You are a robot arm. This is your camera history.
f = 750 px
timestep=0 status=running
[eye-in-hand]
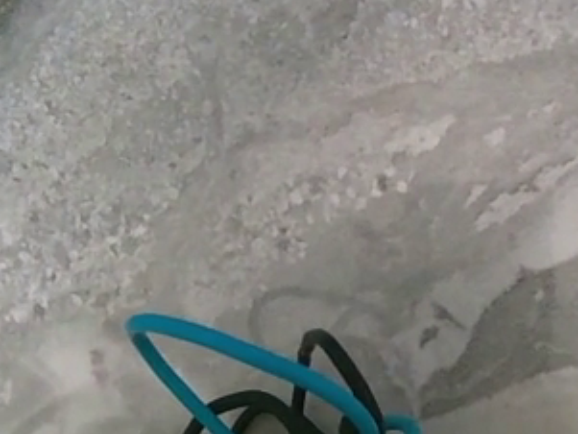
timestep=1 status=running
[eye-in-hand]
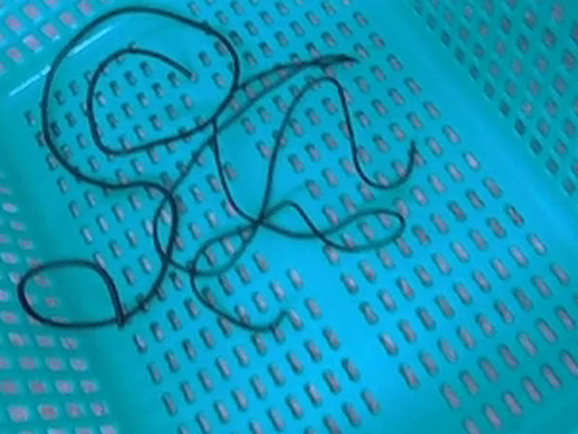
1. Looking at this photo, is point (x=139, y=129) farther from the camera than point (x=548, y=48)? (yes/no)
yes
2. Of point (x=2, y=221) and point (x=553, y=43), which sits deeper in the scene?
point (x=2, y=221)
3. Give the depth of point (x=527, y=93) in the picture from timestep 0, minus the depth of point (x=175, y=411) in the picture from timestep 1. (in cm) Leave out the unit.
-21.3
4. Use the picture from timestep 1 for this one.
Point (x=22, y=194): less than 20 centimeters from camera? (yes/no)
no
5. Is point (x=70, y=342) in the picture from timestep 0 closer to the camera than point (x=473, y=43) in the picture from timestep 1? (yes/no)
yes
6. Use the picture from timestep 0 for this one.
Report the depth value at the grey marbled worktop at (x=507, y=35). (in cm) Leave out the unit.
10.5
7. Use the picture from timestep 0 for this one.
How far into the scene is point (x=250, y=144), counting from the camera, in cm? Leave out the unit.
11.2
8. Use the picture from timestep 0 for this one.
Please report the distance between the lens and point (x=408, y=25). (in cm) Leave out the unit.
10.8
